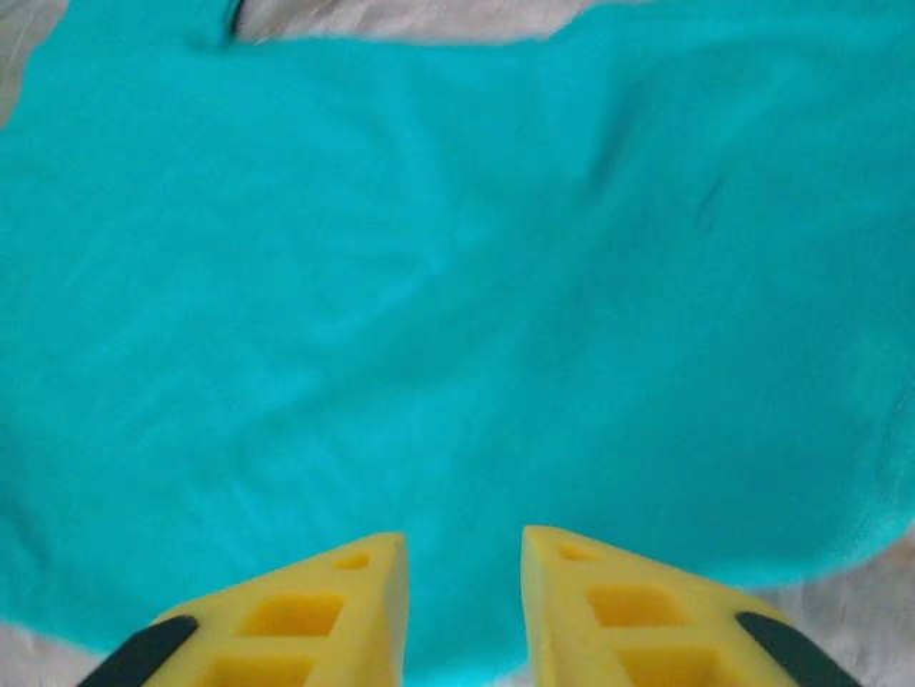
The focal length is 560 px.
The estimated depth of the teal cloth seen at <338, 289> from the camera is 25.1 centimetres.
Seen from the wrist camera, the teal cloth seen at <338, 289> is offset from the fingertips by 5.5 centimetres left.
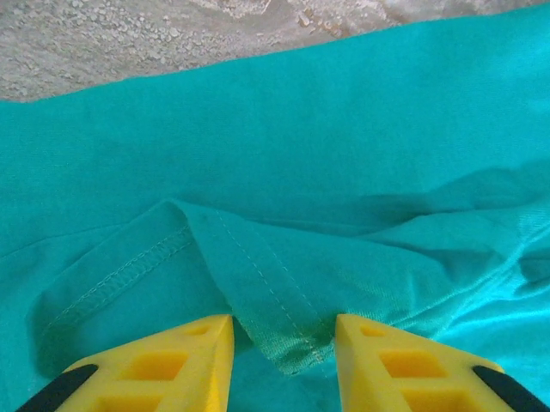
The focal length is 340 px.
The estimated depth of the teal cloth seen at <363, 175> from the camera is 11.6 centimetres.
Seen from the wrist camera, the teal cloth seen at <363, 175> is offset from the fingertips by 2.7 centimetres right.
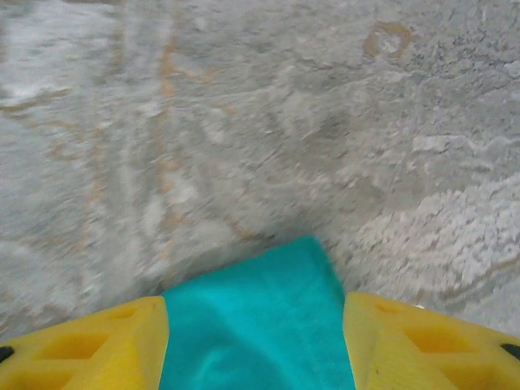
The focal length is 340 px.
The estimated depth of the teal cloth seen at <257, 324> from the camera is 12.6 centimetres.
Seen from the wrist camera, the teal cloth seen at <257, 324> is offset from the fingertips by 0.1 centimetres right.
